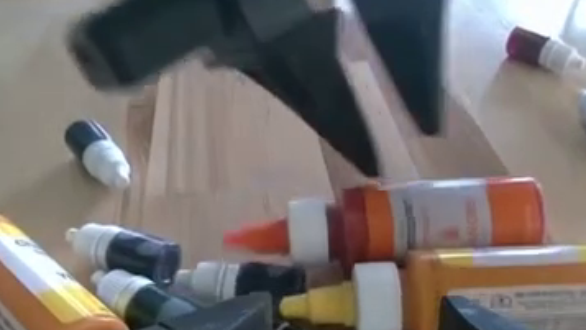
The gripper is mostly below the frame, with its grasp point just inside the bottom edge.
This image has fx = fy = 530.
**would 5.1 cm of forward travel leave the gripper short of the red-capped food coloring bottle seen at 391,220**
Yes.

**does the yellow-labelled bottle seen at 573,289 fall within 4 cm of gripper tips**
No.

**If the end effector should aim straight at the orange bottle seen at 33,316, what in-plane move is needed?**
9.6 cm to the left / 2.7 cm down.

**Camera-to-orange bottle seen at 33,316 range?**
16.1 cm.

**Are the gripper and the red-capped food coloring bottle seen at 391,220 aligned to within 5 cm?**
Yes.

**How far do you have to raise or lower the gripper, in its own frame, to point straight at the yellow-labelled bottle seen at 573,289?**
2.6 cm down.

